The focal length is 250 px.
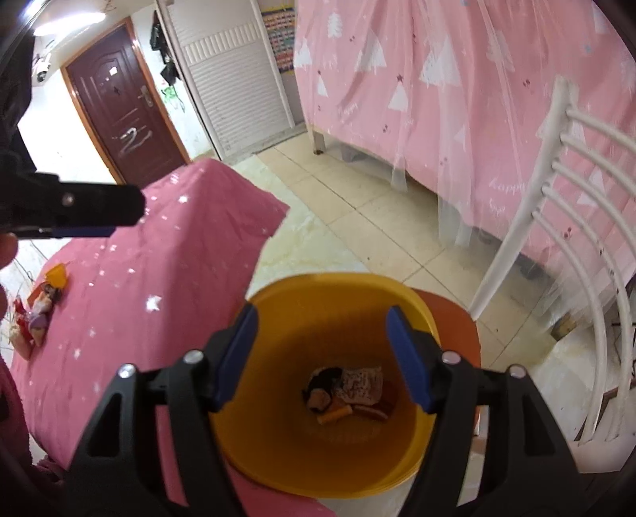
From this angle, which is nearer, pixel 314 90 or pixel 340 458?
pixel 340 458

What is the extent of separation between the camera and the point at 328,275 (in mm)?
266

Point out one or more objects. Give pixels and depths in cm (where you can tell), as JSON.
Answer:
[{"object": "pink-clothed table", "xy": [159, 259], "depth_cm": 17.5}, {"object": "orange stool seat", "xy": [461, 330], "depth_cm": 37.6}, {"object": "white slatted chair", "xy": [576, 247]}, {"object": "yellow bin", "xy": [278, 449], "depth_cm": 26.4}, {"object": "brown door", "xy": [123, 100]}]

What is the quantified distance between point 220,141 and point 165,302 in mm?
2156

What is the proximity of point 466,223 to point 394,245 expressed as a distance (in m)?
0.37

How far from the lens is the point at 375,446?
0.28 metres

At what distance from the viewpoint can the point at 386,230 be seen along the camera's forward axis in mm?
1169

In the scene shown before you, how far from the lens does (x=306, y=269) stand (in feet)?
3.65

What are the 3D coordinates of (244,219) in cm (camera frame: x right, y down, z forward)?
(-10.6, -4.2, 31.9)

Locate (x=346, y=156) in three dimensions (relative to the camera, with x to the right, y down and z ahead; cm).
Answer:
(16.8, -65.8, 162.4)

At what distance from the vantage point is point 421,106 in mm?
830

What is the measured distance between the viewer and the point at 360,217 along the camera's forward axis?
4.146ft

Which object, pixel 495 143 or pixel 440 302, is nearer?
pixel 440 302

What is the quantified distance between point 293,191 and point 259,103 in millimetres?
1032

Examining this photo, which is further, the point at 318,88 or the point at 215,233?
the point at 318,88

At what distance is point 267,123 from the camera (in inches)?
78.83

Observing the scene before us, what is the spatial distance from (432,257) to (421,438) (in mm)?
966

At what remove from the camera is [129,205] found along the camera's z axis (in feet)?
0.26
